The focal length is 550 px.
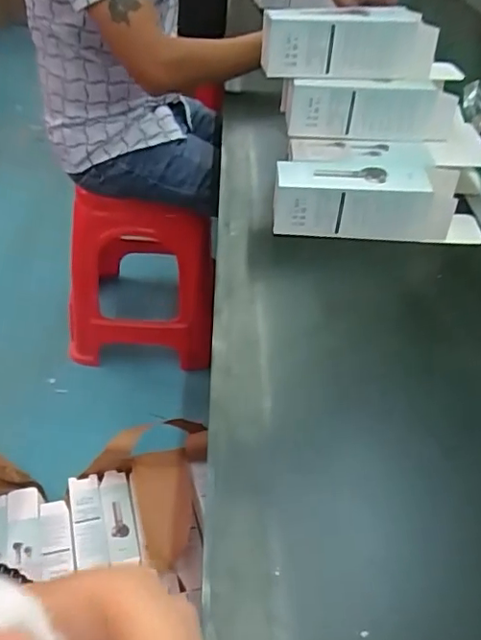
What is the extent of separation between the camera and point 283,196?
0.591 m

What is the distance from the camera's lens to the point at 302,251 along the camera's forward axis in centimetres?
60.9

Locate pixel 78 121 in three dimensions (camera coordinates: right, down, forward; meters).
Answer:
(-0.319, -0.389, 1.086)

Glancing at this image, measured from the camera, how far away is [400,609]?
0.321 meters

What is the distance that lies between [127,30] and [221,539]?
756 mm

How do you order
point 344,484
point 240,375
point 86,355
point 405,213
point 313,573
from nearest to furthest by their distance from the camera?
1. point 313,573
2. point 344,484
3. point 240,375
4. point 405,213
5. point 86,355

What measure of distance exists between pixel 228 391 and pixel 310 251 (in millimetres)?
228

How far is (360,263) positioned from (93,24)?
67.7 cm

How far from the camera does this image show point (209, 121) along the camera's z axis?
134.4 cm

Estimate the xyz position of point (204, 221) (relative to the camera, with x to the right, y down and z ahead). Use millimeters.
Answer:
(-78, -208, 1168)

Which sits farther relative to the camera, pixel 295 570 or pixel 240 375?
pixel 240 375

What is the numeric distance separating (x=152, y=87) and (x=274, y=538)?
80.4 centimetres

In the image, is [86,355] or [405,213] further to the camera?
[86,355]

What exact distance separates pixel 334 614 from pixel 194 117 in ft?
3.846

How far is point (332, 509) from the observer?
37.0 centimetres

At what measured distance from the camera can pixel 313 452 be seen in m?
0.404

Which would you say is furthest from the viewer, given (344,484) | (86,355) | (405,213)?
(86,355)

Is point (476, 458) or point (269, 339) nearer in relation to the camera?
point (476, 458)

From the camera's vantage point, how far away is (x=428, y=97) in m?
0.668

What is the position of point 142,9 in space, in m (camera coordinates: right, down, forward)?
(-0.150, -0.473, 0.858)

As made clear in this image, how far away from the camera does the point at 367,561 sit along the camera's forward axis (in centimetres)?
34.3

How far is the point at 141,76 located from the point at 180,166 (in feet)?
0.717

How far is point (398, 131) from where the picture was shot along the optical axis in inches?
26.38
